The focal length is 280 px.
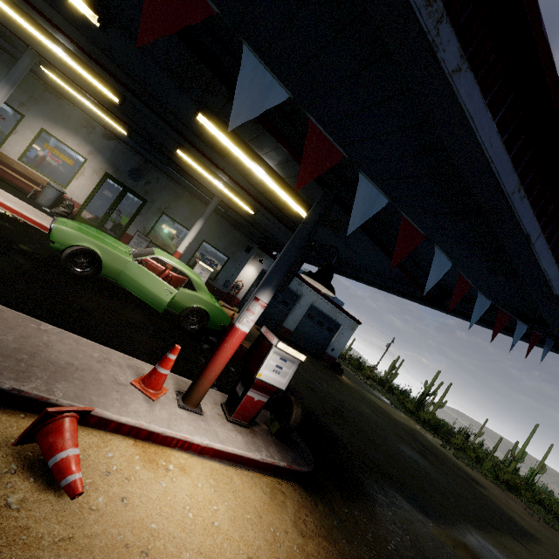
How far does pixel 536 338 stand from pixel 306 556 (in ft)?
13.0

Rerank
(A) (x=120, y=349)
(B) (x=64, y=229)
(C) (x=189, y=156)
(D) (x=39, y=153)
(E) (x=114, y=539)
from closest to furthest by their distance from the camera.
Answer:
(E) (x=114, y=539) < (A) (x=120, y=349) < (B) (x=64, y=229) < (C) (x=189, y=156) < (D) (x=39, y=153)

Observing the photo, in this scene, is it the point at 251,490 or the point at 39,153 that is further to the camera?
the point at 39,153

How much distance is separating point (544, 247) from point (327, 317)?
1818cm

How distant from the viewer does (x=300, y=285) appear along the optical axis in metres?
18.8

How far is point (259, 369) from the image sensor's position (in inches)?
171

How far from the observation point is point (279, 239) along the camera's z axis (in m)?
11.9

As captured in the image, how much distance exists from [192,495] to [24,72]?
37.0 ft

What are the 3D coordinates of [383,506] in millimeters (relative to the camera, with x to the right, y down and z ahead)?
(2076, 4546, 5605)

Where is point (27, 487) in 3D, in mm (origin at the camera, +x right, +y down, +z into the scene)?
(-1889, 1562, 2096)

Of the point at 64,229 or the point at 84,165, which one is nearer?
the point at 64,229

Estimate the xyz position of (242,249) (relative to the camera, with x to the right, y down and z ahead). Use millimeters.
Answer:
(-2064, -1675, 15539)

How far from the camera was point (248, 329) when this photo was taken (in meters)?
4.21

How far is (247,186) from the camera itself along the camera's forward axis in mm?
7266

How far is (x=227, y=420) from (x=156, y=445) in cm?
130

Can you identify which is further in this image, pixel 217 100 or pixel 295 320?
pixel 295 320

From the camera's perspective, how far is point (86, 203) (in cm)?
1214

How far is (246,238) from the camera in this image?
15.5m

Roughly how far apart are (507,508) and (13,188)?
92.2 ft

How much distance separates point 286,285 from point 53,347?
122 inches

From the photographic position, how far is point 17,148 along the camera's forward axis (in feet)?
35.4

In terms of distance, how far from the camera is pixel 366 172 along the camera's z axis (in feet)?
12.2

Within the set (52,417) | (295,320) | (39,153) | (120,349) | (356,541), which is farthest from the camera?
(295,320)
